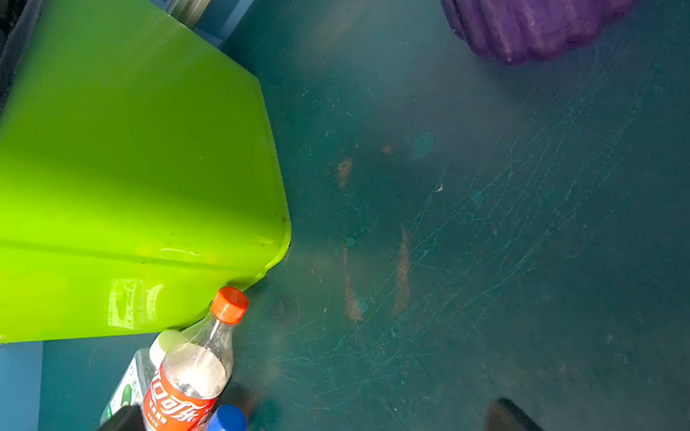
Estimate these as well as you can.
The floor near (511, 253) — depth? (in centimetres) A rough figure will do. 22 cm
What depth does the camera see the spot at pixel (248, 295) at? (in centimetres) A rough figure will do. 35 cm
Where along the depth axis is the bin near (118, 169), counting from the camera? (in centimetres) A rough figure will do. 21 cm
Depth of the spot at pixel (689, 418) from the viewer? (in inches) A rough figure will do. 7 in
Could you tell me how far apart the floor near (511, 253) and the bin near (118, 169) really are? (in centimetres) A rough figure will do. 24 cm
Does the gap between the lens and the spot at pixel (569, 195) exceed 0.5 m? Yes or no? no
